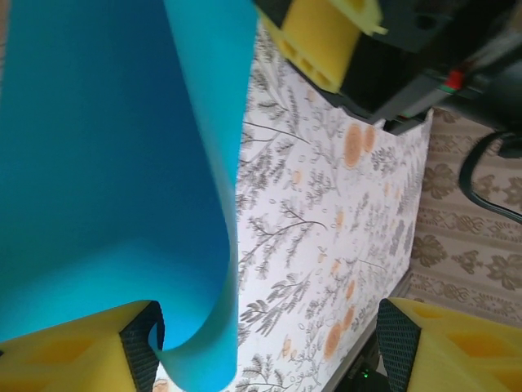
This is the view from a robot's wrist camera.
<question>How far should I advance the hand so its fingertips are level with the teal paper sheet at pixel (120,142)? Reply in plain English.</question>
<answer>3.8 cm from the fingertips.</answer>
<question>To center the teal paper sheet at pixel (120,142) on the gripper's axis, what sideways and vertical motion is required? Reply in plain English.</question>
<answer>Just 5.2 cm left and 4.1 cm up.</answer>
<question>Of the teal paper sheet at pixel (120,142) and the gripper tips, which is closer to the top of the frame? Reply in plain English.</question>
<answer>The teal paper sheet at pixel (120,142) is closer to the top edge than the gripper tips.</answer>
